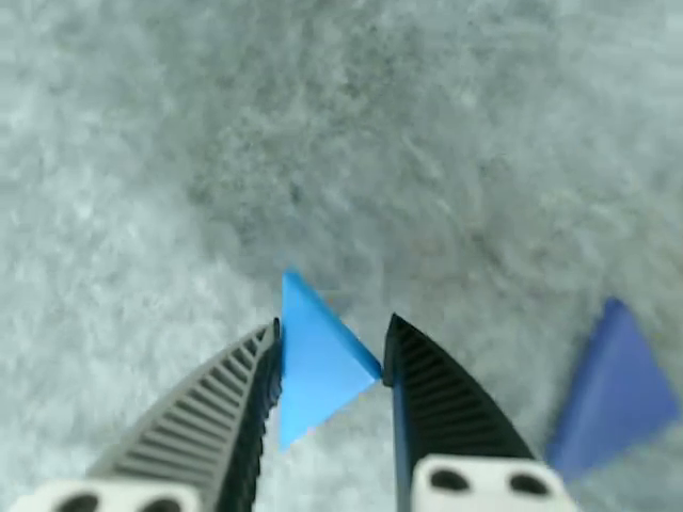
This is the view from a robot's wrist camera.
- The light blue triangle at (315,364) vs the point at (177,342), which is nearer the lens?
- The light blue triangle at (315,364) sits closer.
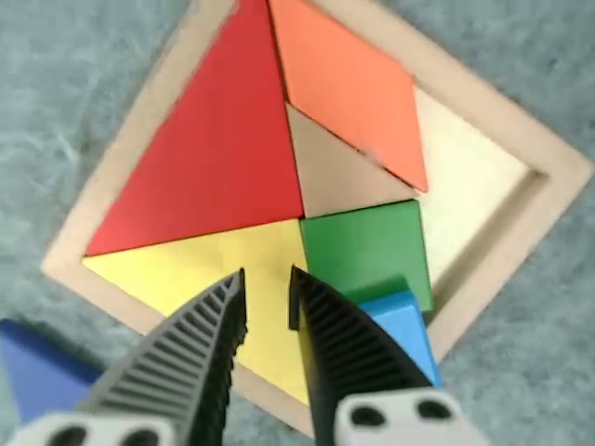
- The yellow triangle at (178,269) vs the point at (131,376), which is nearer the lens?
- The point at (131,376) sits closer.
